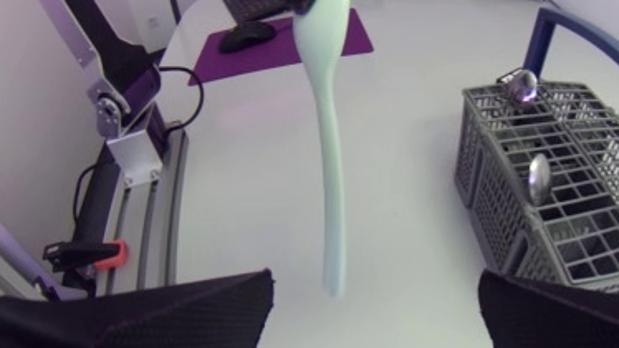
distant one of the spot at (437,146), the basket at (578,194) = spot at (437,146)
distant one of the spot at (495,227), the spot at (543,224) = spot at (495,227)
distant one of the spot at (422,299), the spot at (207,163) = spot at (207,163)
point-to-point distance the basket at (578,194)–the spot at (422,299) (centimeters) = 16.4
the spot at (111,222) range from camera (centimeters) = 39.7
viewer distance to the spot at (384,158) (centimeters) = 44.9
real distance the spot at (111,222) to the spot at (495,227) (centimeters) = 40.7
